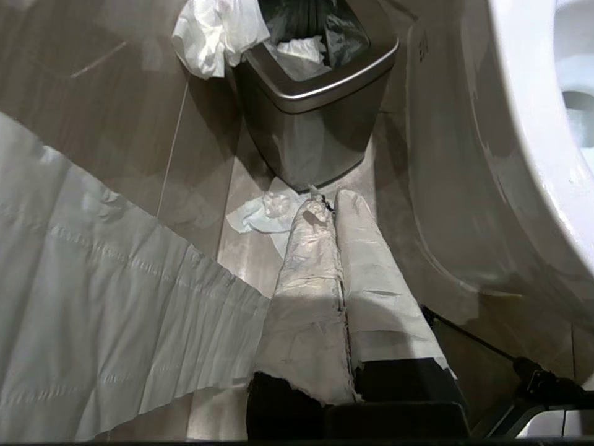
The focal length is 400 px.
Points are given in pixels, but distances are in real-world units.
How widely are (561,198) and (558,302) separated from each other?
12.2 centimetres

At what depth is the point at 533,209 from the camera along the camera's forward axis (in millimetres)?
309

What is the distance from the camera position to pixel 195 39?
45.6 centimetres

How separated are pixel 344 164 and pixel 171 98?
1.125 ft

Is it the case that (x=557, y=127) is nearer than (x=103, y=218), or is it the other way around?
(x=103, y=218)

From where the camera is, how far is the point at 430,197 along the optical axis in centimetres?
66.5

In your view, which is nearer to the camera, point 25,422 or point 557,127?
point 25,422

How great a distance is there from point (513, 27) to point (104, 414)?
15.66 inches

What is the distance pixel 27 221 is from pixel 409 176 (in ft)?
2.308

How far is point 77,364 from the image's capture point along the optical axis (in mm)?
152

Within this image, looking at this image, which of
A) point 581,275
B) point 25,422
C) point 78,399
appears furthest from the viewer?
point 581,275

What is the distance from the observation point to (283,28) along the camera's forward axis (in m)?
0.619

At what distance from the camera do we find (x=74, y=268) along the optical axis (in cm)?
14.5

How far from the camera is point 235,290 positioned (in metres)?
0.367

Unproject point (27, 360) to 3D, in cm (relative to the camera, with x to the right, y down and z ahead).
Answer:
(-8.5, 4.4, 12.4)

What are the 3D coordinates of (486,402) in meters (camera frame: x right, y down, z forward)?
(0.288, 0.273, 0.604)

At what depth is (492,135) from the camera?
35.2 cm

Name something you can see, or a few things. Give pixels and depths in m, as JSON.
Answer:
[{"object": "bin", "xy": [310, 111], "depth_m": 0.487}, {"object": "floor tissue", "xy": [265, 214], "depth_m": 0.730}]
